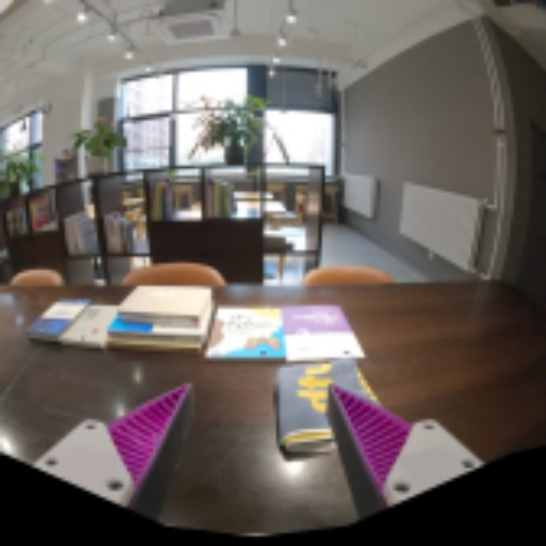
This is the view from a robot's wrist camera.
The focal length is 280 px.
**Question:** Estimate the camera's range to the spot at (316, 128). Answer in a sentence.
**Answer:** The spot at (316, 128) has a depth from the camera of 5.50 metres.

**Question:** So how far away from us is the spot at (297, 177) in this picture? Answer in a sentence.
**Answer:** The spot at (297, 177) sits 5.64 metres from the camera.

**Question:** How far from the camera would you say the spot at (212, 255) is? Answer in a sentence.
**Answer:** In this image, the depth of the spot at (212, 255) is roughly 1.78 metres.

